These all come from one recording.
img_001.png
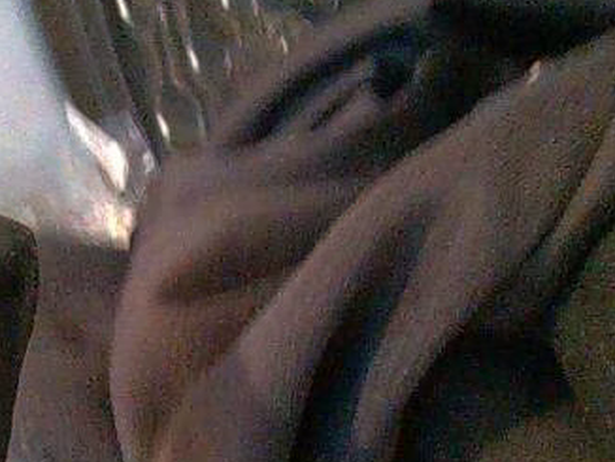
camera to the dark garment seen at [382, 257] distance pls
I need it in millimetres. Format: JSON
{"result_mm": 94}
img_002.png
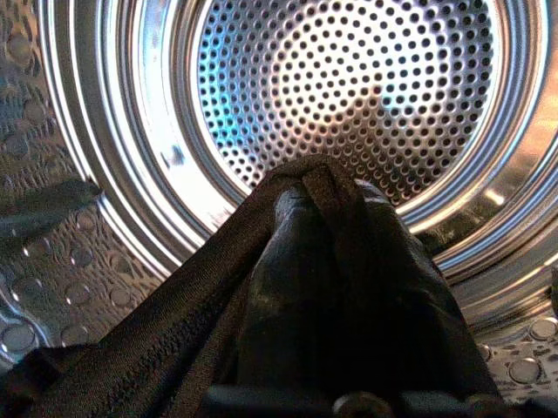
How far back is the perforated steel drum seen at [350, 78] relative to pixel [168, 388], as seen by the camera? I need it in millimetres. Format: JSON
{"result_mm": 311}
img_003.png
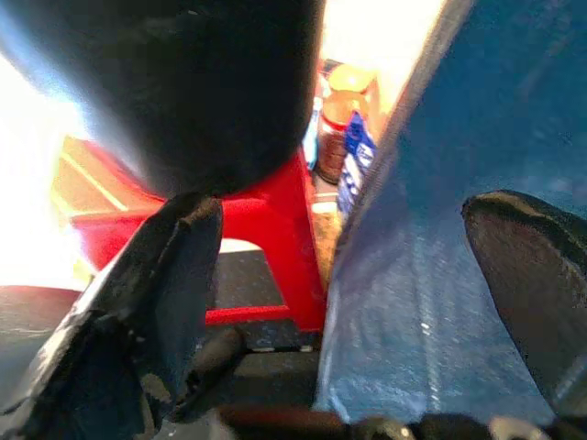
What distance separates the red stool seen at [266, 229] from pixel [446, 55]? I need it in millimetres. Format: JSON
{"result_mm": 238}
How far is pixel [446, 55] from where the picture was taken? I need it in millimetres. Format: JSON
{"result_mm": 222}
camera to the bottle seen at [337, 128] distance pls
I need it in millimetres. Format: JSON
{"result_mm": 821}
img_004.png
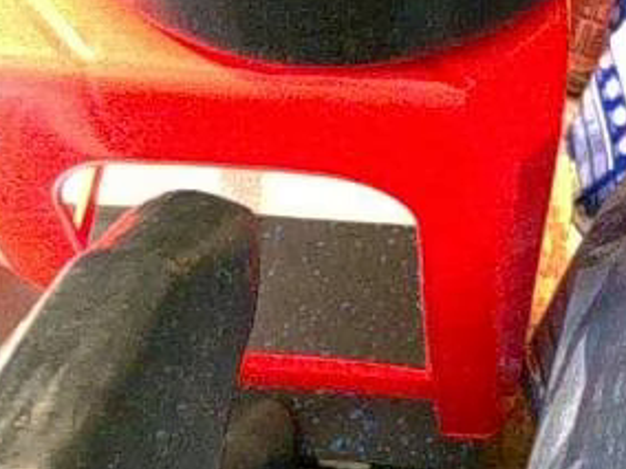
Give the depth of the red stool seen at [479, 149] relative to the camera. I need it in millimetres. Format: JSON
{"result_mm": 351}
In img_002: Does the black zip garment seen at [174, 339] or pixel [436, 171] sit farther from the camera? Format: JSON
{"result": "pixel [436, 171]"}
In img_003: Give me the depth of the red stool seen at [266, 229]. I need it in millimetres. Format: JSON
{"result_mm": 394}
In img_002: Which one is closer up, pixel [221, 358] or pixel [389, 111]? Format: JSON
{"result": "pixel [221, 358]"}
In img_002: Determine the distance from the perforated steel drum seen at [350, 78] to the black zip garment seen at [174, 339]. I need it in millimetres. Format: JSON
{"result_mm": 364}
